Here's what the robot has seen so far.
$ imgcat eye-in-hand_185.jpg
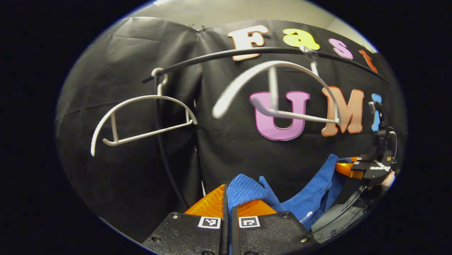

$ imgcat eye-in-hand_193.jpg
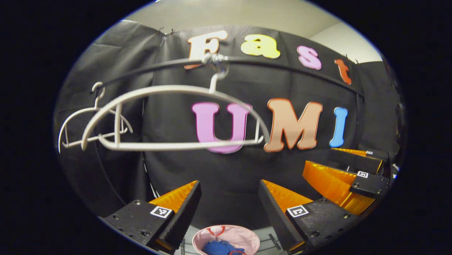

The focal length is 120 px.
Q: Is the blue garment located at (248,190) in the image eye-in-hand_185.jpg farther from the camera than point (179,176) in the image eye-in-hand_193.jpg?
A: No.
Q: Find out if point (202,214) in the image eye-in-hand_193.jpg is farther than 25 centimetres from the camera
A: Yes.
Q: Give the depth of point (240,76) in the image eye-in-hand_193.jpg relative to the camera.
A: 45.5 centimetres.
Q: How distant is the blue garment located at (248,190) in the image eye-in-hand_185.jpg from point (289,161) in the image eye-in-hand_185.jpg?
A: 59.0 centimetres.
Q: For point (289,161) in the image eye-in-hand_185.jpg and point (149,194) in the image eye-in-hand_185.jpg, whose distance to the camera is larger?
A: Point (289,161) in the image eye-in-hand_185.jpg.
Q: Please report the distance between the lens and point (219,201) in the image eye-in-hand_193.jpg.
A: 58.6 centimetres.
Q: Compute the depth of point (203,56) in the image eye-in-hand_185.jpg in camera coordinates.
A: 20.4 centimetres.
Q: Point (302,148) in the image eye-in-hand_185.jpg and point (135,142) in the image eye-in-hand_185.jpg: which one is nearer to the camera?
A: Point (135,142) in the image eye-in-hand_185.jpg.
